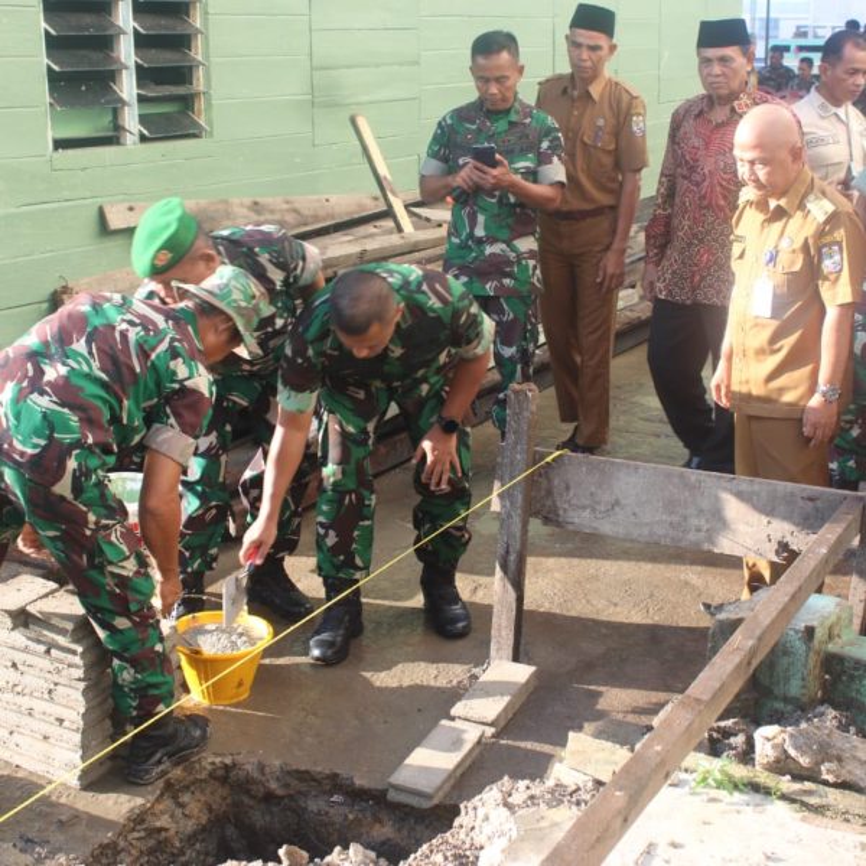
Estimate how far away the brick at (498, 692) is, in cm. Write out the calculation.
Edge pixels: (450, 718), (536, 668)
Physical span: about 33.9 cm
Apparent span = sqrt((536 - 450)^2 + (718 - 668)^2) = 99 px
Focal length: about 1290 px
Depth = focal length * physical span / apparent span = 1290 * 33.9 / 99 = 441.7 cm
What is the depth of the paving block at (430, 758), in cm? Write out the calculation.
Edge pixels: (470, 722), (403, 803)
Physical span: about 32.6 cm
Apparent span = sqrt((470 - 403)^2 + (803 - 722)^2) = 105 px
Depth = focal length * physical span / apparent span = 1290 * 32.6 / 105 = 400.5 cm
